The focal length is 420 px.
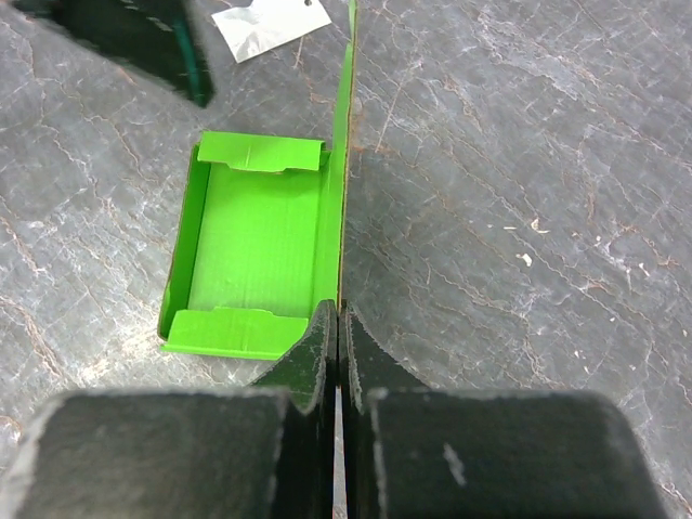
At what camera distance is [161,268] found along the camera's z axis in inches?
10.51

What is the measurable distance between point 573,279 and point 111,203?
1.002 feet

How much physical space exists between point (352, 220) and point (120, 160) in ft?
0.536

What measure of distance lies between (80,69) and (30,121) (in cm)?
5.1

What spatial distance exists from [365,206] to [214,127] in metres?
0.119

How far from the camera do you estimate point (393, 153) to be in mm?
290

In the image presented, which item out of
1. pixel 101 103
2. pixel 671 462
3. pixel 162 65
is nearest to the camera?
pixel 162 65

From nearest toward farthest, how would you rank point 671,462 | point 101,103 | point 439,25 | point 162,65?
1. point 162,65
2. point 671,462
3. point 101,103
4. point 439,25

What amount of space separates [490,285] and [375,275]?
0.239 ft

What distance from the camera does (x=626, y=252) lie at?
275 millimetres

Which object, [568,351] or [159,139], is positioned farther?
[159,139]

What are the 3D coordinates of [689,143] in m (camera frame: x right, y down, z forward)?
(0.241, -0.081, 0.296)

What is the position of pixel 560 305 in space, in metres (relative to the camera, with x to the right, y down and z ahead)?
(0.135, 0.029, 0.265)

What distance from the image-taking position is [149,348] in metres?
0.254

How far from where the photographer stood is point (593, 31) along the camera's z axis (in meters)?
0.319

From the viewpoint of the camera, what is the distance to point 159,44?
0.189 meters

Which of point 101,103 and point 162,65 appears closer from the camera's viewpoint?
point 162,65

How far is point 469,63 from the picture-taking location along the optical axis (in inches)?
12.20

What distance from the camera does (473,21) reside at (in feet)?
1.048

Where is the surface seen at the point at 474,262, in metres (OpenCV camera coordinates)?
(0.082, 0.002, 0.271)

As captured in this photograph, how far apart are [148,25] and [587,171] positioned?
0.277 m

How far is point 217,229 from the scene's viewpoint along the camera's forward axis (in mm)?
269
